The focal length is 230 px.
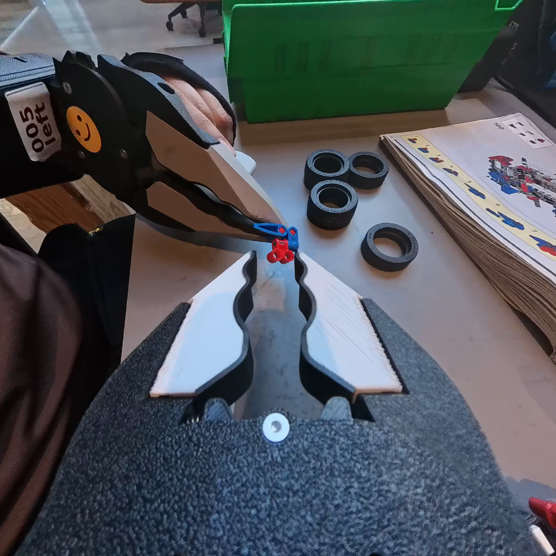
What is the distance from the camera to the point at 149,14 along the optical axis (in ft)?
8.151

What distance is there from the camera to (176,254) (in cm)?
20.3

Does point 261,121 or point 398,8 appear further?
point 261,121

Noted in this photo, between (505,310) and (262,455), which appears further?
(505,310)

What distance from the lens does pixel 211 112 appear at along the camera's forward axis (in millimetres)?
180

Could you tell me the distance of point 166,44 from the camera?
6.897 ft

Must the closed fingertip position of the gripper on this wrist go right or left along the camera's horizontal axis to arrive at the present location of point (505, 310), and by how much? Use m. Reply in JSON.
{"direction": "right", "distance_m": 0.175}

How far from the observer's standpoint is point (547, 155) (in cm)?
25.6

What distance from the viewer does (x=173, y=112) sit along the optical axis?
127 millimetres

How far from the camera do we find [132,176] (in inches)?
6.37

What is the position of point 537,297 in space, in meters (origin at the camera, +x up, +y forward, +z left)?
(-0.014, 0.161, -0.179)

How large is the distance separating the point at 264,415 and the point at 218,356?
0.317 ft

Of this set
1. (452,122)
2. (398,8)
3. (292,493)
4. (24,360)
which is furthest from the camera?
(452,122)

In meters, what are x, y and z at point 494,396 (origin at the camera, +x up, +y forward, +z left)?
(-0.076, 0.151, -0.140)

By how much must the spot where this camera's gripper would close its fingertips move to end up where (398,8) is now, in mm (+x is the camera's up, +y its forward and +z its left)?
(232, 60, -110)

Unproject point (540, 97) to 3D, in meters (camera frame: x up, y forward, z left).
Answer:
(0.232, 0.301, -0.338)

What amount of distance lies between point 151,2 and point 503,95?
1.788ft

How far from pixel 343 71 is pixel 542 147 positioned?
241 mm

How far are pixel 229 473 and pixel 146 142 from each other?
0.182m

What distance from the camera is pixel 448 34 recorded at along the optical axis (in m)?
0.236

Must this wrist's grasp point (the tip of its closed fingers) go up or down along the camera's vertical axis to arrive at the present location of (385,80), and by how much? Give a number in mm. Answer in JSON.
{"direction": "up", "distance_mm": 214}

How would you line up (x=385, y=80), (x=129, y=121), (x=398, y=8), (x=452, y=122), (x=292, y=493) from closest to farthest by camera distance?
(x=292, y=493) < (x=129, y=121) < (x=398, y=8) < (x=385, y=80) < (x=452, y=122)

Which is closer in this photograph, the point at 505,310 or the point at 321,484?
the point at 321,484

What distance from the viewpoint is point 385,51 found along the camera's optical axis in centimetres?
24.3

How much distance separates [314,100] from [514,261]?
0.858ft

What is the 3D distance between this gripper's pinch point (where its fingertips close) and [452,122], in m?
0.325

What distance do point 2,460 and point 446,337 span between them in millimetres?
310
